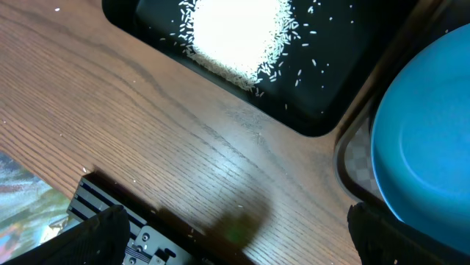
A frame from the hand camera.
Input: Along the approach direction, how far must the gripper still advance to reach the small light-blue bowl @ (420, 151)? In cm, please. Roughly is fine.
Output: Only counting the approach direction, the small light-blue bowl @ (420, 151) is forward of the fingertip plane by 14 centimetres.
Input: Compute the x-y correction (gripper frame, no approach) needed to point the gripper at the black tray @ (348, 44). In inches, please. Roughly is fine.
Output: In the gripper's own frame, pointing the fingers straight at the black tray @ (348, 44) calls for a shift of 4 inches to the right and 2 inches up.
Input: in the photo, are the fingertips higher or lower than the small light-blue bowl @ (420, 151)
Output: In the photo, the fingertips appear lower than the small light-blue bowl @ (420, 151).
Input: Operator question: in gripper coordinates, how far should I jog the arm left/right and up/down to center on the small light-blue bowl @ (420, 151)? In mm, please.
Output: In gripper coordinates, pointing the fingers straight at the small light-blue bowl @ (420, 151) calls for a shift of 187 millimetres to the right and 50 millimetres down.
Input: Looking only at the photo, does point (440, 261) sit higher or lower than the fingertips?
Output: Point (440, 261) is lower in the photo.
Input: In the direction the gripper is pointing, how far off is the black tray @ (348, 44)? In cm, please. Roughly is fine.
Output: In the gripper's forward direction, the gap from the tips to the black tray @ (348, 44) measures 19 centimetres.
